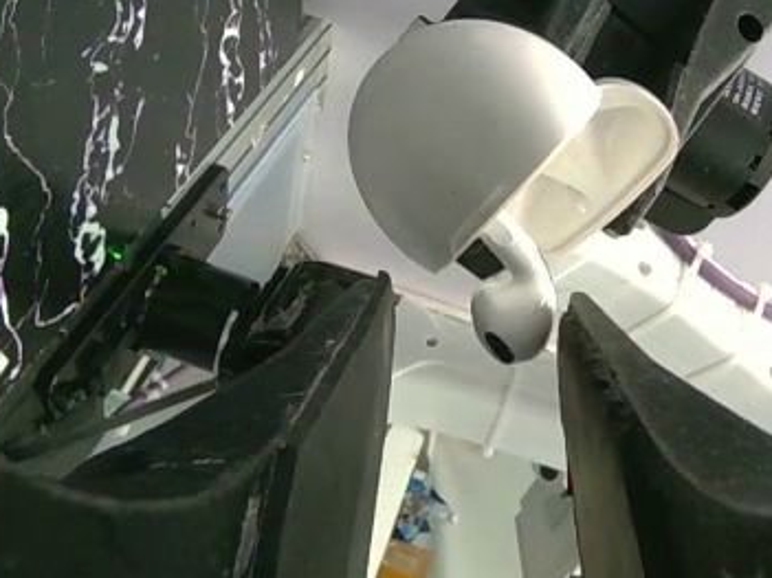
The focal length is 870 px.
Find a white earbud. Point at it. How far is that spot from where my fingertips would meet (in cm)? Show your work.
Where the fingertips would meet: at (471, 290), depth ≈ 14.9 cm
White earbud: at (513, 306), depth ≈ 15.0 cm
Ahead = object depth − fingertip depth = 15.0 − 14.9 = 0.1 cm
Right of the fingertips ≈ 0.7 cm
Down from the fingertips ≈ 0.3 cm
Total distance = √(ahead² + right² + down²) = √(0.1² + 0.7² + 0.3²) = 0.8 cm
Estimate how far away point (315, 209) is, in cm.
84.9
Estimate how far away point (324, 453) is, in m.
0.091
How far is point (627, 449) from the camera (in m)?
0.076
